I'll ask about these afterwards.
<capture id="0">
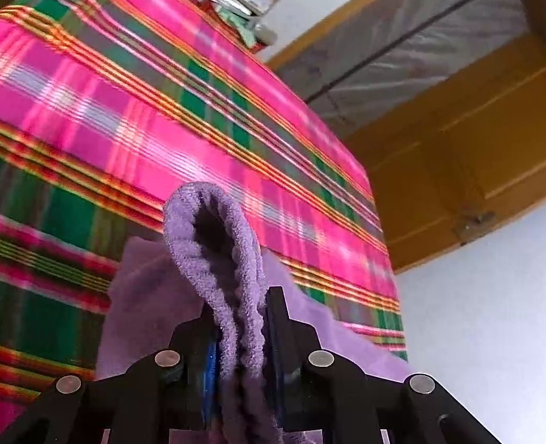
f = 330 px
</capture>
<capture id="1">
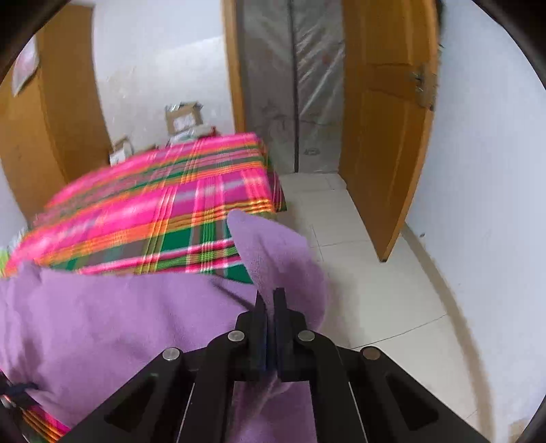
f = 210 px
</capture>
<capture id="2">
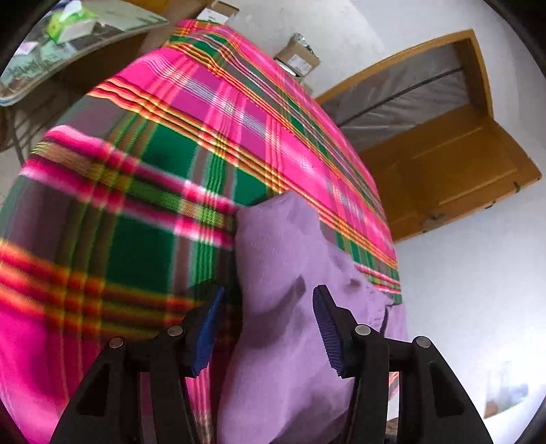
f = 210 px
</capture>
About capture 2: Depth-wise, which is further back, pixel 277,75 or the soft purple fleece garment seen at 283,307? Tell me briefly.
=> Pixel 277,75 is further.
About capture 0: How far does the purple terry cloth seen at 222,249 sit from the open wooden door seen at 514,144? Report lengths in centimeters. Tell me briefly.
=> About 156.7 centimetres.
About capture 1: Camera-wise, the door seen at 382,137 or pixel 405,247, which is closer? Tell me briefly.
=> It's the door seen at 382,137.
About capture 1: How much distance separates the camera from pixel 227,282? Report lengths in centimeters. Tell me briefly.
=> Approximately 16.4 centimetres.
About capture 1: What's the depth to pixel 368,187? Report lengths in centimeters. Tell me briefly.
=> Close to 117.0 centimetres.
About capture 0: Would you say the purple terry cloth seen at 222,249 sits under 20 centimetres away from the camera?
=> yes
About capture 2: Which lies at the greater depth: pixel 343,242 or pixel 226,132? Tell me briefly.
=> It's pixel 343,242.
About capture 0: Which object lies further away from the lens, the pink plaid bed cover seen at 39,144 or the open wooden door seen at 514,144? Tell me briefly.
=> The open wooden door.
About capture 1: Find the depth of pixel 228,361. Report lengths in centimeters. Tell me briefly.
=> Around 6.3 centimetres.
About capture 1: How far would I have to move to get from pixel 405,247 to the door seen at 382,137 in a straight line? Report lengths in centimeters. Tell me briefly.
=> 66.5 centimetres
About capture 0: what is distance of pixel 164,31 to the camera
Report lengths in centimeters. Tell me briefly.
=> 36.8 centimetres, roughly.
